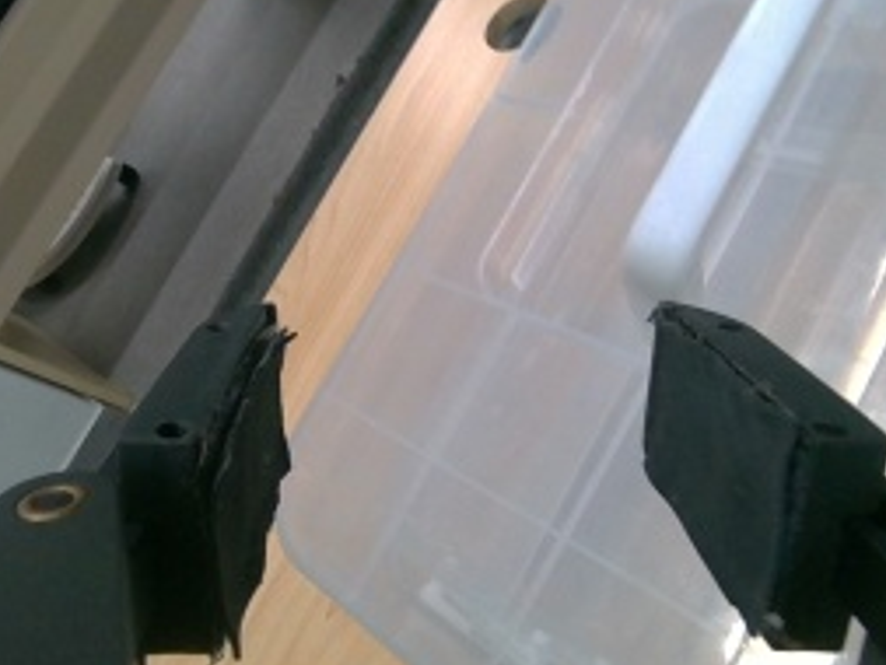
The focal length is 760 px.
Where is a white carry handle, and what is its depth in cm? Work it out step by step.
Pixel: (670, 225)
Edge pixels: (715, 77), (768, 104)
Size in the image = sqrt((768 - 715)**2 + (104 - 77)**2) = 59 px
Physical size ~ 1.1 cm
Depth = focal length * physical size / size in the image = 760 * 1.1 / 59 = 14.2 cm
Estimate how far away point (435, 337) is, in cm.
22.2
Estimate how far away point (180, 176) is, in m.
1.782
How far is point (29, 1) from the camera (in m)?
1.222
